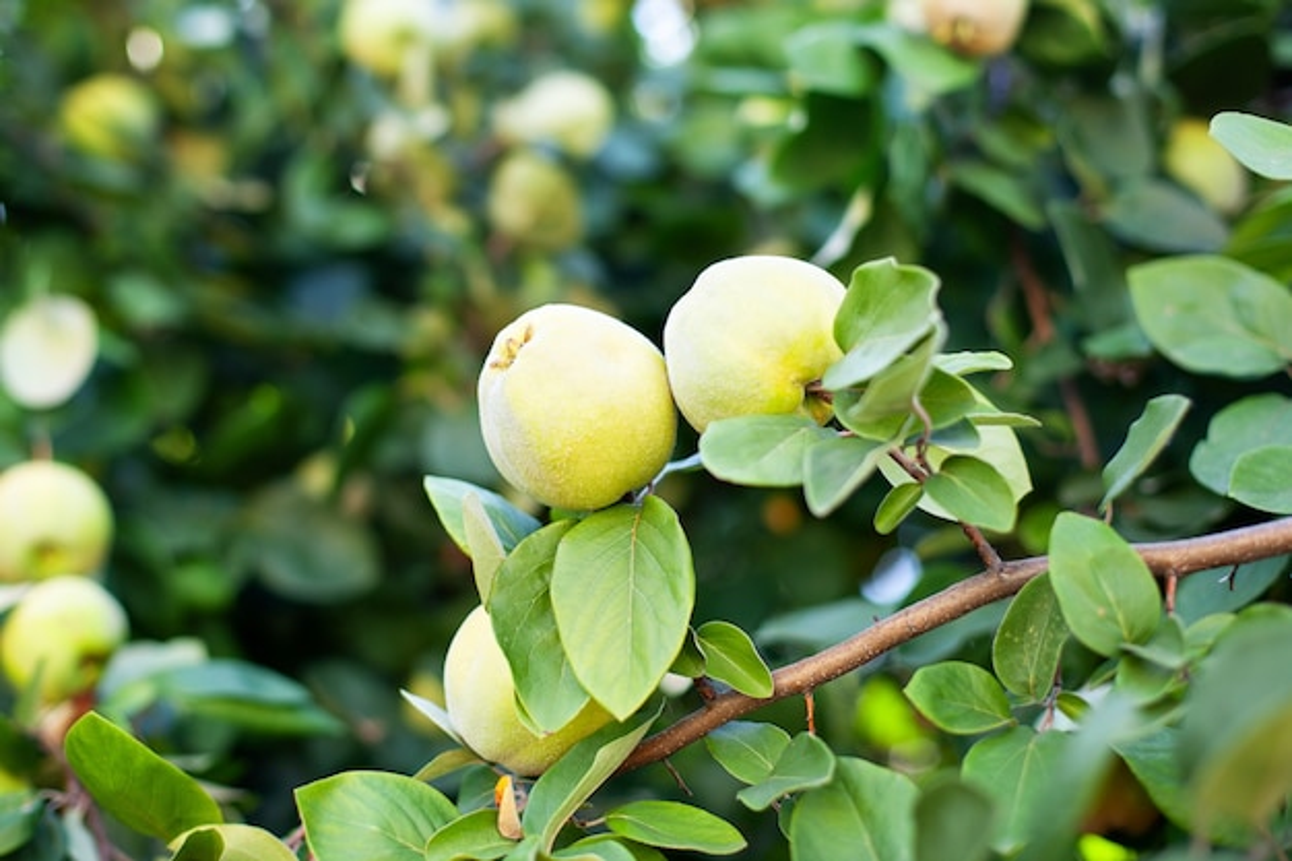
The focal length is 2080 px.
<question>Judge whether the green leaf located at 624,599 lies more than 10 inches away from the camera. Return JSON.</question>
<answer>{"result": true}</answer>
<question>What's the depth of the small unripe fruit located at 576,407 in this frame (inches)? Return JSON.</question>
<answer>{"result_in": 29.0}</answer>
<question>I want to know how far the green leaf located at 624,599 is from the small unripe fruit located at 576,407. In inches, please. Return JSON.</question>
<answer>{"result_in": 2.8}</answer>
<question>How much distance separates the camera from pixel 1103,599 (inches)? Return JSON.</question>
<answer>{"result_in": 27.2}</answer>
